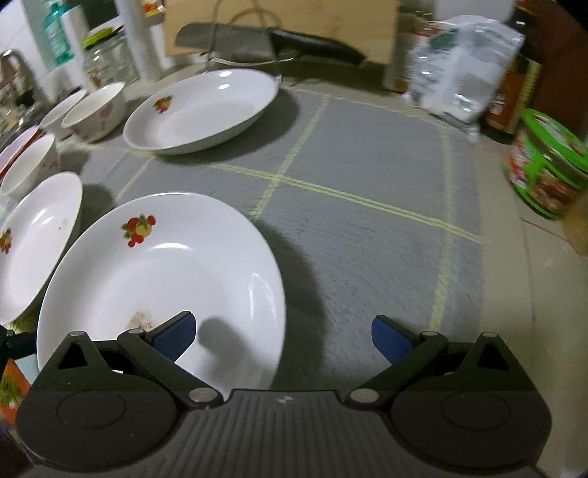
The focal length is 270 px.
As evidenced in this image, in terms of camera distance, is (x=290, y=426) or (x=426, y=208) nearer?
(x=290, y=426)

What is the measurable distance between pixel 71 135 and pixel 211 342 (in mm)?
463

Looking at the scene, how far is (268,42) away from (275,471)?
0.38 metres

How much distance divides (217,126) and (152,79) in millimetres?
292

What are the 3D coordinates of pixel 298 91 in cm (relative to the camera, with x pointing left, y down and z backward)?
(-1.8, -20.3, -30.5)

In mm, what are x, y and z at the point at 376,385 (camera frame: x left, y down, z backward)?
(-23, 34, -60)

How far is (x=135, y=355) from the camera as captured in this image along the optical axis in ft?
0.23

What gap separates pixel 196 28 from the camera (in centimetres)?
28.3

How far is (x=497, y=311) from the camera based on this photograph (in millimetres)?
141

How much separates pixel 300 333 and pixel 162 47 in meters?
0.57

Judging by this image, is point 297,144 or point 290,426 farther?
point 297,144

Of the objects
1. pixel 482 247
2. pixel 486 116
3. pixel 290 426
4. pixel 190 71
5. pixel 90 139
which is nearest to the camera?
pixel 290 426

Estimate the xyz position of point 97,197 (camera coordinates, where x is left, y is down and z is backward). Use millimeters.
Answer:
(198, -57, -238)

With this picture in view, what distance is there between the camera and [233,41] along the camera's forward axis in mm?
288

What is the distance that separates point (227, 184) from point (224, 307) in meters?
0.11

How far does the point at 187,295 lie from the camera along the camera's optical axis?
0.16m

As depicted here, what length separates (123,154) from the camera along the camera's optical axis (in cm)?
27.3

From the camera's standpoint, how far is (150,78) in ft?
1.31

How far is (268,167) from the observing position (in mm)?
230

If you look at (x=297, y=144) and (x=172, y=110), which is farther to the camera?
(x=172, y=110)

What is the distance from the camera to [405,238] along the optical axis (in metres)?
0.18

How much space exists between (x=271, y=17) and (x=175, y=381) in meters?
0.39

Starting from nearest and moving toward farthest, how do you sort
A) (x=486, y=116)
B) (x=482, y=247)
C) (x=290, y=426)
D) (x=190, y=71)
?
(x=290, y=426) → (x=482, y=247) → (x=486, y=116) → (x=190, y=71)
